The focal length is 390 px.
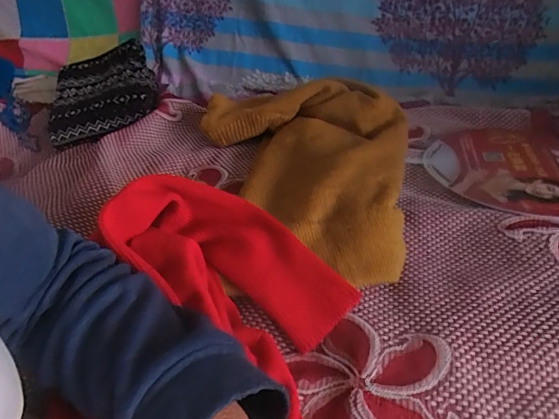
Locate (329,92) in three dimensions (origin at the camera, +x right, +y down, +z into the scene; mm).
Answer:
(72, -171, 566)

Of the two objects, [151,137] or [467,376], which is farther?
[151,137]

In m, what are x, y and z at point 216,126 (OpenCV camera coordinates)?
(-0.094, -0.124, 0.580)

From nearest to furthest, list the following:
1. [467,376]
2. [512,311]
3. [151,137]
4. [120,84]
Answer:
1. [467,376]
2. [512,311]
3. [151,137]
4. [120,84]

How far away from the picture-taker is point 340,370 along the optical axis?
0.33 meters

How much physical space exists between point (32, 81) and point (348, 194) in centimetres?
86.6

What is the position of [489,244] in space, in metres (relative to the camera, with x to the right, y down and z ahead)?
(0.224, 0.037, 0.414)

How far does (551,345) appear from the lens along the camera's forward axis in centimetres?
32.5

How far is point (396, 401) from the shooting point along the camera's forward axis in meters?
0.30

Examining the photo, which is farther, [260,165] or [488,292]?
[260,165]

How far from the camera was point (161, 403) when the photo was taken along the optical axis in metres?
0.20

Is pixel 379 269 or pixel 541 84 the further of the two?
pixel 541 84

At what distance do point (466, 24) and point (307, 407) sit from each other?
761 mm

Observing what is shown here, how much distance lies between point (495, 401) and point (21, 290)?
35.0 cm

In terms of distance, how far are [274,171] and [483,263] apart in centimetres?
25.7

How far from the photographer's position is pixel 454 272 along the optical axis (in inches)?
15.56

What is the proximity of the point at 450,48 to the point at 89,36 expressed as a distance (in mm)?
825

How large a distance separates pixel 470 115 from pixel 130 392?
66.3 cm

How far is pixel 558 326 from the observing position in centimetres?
33.7

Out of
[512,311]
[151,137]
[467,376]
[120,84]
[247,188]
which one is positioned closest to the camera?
[467,376]

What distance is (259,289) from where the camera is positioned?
0.35m

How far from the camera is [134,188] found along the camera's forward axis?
1.225ft

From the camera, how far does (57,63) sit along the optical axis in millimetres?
927
